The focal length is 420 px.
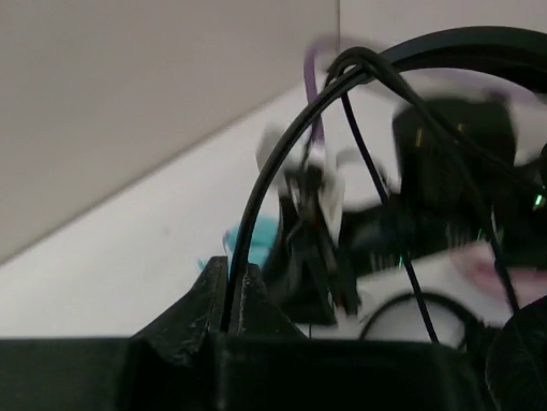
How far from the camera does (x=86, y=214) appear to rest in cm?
72.7

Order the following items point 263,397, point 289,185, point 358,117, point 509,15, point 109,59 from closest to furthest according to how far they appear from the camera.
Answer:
1. point 263,397
2. point 289,185
3. point 109,59
4. point 509,15
5. point 358,117

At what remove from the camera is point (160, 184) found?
76.7 centimetres

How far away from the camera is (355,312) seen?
0.338m

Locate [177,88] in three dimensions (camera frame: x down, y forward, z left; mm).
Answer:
(-203, 734, 167)

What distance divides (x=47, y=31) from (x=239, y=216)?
375mm

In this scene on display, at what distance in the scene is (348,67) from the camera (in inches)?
5.09

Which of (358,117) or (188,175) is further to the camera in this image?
(358,117)

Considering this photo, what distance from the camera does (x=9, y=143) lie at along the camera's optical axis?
1.904 feet

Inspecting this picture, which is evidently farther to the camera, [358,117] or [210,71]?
[358,117]

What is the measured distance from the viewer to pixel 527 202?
27.7 cm

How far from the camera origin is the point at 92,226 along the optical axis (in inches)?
27.72

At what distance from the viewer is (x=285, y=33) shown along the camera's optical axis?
84.7 cm

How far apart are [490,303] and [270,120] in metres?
0.529

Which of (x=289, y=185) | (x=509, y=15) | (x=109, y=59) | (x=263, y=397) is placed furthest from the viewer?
(x=509, y=15)

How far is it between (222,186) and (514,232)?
53.1 centimetres

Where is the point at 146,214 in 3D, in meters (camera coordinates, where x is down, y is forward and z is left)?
(0.015, 0.714, 0.218)

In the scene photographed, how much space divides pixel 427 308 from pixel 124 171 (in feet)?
1.775

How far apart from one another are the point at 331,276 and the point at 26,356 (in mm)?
278

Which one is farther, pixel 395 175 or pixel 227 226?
pixel 395 175

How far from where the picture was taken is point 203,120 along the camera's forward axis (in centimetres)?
81.3

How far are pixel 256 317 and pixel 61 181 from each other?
26.43 inches

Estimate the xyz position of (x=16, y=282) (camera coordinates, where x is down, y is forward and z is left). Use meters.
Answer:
(0.121, 0.633, 0.403)
